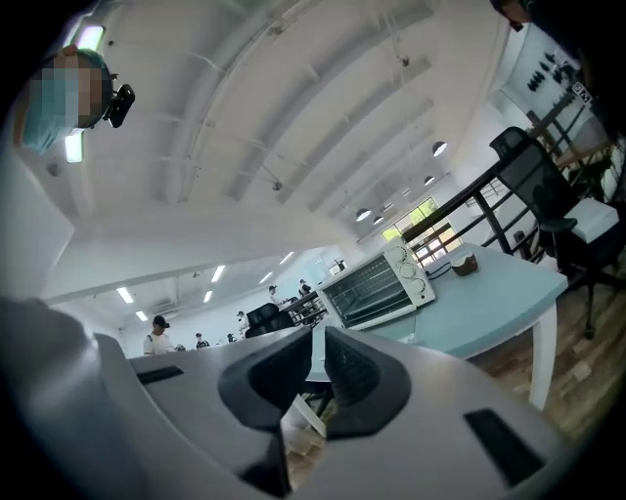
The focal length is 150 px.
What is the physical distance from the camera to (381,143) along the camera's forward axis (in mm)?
3504

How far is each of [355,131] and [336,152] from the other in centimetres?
73.0

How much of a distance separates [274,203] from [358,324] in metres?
4.142

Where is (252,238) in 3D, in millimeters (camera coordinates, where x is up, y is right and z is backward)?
(338, -1347, -2981)

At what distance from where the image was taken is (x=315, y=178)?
3.975m

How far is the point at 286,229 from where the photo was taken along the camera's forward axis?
3925mm

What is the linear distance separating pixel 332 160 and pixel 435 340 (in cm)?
437.1

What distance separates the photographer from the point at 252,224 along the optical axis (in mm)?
3195

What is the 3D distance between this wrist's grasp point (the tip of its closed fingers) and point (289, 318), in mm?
1559

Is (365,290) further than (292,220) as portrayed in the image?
No

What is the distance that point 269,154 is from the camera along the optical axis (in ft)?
8.081

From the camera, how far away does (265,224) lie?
348.2 cm

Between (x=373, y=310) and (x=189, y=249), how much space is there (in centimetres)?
260.4

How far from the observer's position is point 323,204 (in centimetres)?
497.6

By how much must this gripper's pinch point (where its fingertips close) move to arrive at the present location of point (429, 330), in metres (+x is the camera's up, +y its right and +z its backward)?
(-0.159, 0.323, -0.218)

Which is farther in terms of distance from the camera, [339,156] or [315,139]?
[339,156]

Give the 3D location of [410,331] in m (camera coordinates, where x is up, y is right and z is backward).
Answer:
(-0.238, 0.290, -0.382)

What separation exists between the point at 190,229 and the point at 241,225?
104.2 cm

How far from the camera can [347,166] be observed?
13.374 ft

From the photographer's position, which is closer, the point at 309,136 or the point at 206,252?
the point at 206,252

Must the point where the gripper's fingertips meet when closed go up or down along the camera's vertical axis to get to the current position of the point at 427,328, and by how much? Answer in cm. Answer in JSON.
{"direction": "down", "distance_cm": 16.0}

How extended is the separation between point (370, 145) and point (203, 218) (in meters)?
4.589

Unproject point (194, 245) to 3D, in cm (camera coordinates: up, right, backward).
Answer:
(14.7, -196.9, -198.5)

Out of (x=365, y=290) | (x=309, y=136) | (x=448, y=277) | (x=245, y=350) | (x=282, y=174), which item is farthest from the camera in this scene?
(x=282, y=174)

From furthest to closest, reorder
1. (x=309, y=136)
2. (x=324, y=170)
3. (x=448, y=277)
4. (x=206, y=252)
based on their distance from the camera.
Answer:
(x=324, y=170), (x=309, y=136), (x=206, y=252), (x=448, y=277)

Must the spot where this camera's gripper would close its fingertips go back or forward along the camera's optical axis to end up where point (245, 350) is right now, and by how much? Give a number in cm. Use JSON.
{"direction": "back", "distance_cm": 4.2}

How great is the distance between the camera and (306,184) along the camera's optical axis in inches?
158.25
